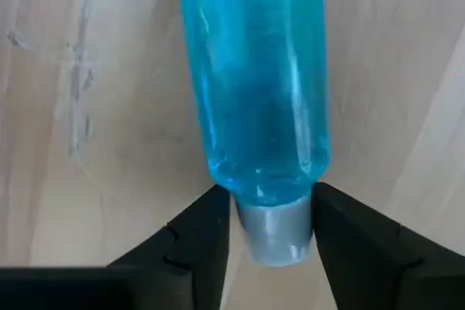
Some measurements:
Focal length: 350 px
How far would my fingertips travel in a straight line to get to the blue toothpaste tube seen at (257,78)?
0.043 m.
